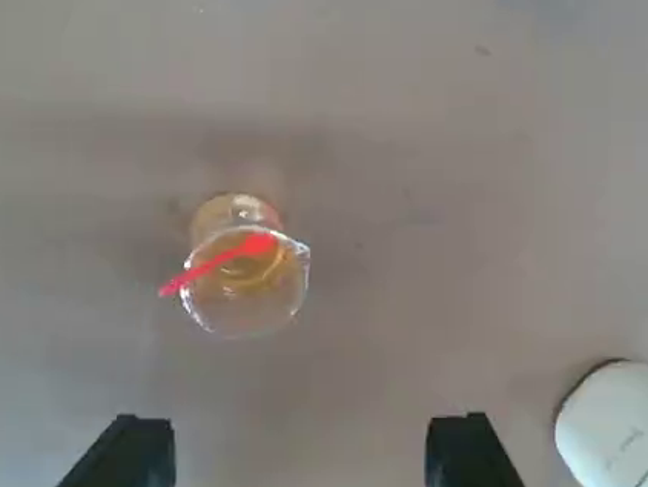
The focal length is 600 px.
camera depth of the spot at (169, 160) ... 0.431 metres.
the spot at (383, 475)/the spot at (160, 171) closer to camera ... The spot at (160, 171).
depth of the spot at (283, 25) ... 0.411 metres.
